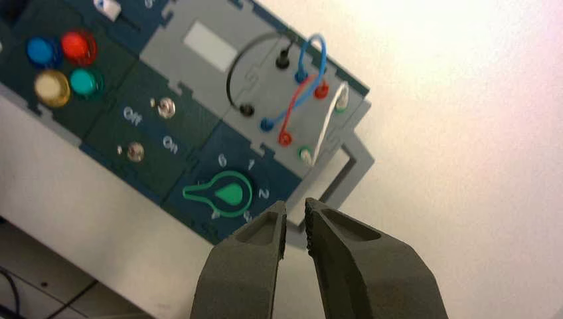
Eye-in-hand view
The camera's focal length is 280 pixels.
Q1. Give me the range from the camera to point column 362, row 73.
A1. That's 36.1 centimeters.

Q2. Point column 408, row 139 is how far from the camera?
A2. I'd estimate 37.0 centimeters.

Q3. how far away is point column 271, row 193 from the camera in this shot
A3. 28.7 centimeters or so.

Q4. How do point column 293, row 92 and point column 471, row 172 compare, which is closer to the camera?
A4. Point column 293, row 92 is closer.

